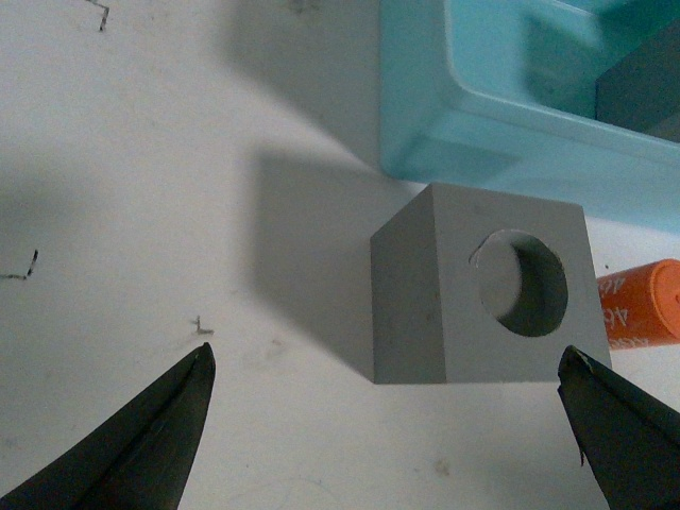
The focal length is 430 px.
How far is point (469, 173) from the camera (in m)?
0.263
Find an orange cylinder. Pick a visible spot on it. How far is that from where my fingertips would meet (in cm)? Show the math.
Where the fingertips would meet: at (377, 350), depth ≈ 10.2 cm
Orange cylinder: at (639, 296), depth ≈ 22.2 cm
Ahead = object depth − fingertip depth = 22.2 − 10.2 = 12.0 cm
Right of the fingertips ≈ 14.9 cm
Down from the fingertips ≈ -0.3 cm
Straight-line distance = √(ahead² + right² + down²) = √(12.0² + 14.9² + (-0.3)²) = 19.1 cm
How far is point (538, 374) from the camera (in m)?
0.179
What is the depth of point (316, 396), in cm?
23.0
